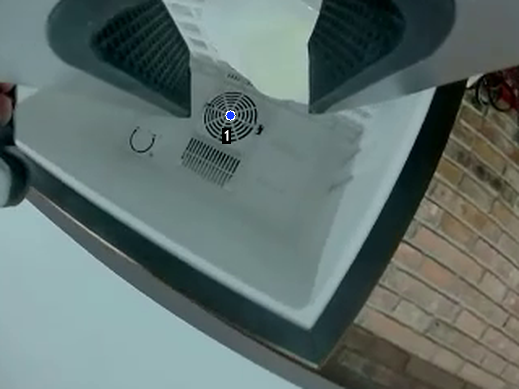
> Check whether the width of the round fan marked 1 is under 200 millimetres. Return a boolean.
True
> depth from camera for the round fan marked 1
341 millimetres.
